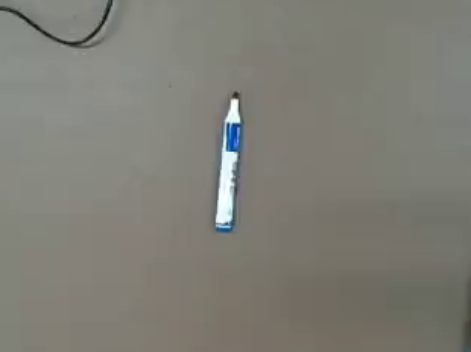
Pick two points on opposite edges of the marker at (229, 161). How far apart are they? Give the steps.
Physical size ≈ 13.8 cm
Edge pixels: (224, 231), (235, 92)
Size in pixels = sqrt((235 - 224)^2 + (231 - 92)^2) = 139 px
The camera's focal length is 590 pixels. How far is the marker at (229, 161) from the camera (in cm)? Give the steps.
Distance from the camera = focal length * physical size / size in pixels = 590 * 13.8 / 139 = 58.6 cm
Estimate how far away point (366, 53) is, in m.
0.57
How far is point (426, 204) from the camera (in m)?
0.58
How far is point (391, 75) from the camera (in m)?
0.57
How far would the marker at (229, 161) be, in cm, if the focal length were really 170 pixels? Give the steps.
Distance from the camera = focal length * physical size / size in pixels = 170 * 13.8 / 139 = 16.9 cm
